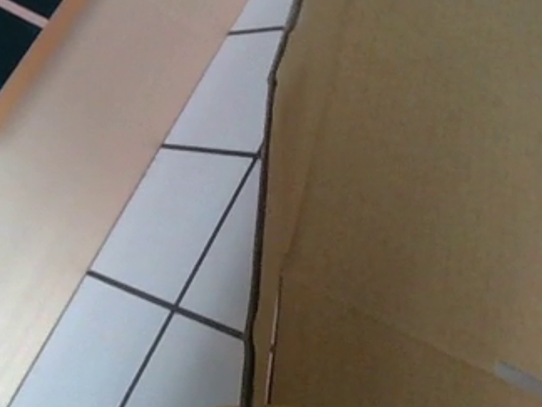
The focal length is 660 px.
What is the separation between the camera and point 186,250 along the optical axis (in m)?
0.380

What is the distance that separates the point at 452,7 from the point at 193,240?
23.8cm

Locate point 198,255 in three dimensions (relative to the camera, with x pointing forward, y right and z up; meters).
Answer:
(0.372, -0.041, -0.029)

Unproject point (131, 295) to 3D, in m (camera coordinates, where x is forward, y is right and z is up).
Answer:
(0.389, -0.083, -0.054)

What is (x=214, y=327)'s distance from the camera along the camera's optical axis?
335mm

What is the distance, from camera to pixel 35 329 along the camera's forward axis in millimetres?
409

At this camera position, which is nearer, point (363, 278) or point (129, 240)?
point (363, 278)

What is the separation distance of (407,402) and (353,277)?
26 mm

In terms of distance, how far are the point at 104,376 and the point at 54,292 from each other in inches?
3.05

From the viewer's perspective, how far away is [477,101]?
17.0 centimetres

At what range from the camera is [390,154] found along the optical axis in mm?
150

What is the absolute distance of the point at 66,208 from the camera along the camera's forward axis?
41.4cm

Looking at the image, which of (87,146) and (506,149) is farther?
(87,146)

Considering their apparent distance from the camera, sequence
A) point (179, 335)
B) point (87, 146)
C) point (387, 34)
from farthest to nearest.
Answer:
point (87, 146)
point (179, 335)
point (387, 34)

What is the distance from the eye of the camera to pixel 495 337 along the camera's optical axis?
5.85 inches

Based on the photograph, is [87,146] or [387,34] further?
[87,146]

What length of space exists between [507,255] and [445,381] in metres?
0.038

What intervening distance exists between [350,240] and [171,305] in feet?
0.796

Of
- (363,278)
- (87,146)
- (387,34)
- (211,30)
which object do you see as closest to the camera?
(363,278)

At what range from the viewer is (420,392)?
0.133 metres

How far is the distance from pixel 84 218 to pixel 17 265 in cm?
5.2

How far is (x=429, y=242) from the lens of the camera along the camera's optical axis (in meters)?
0.147

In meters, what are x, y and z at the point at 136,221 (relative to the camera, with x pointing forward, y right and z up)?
(0.427, -0.087, -0.012)
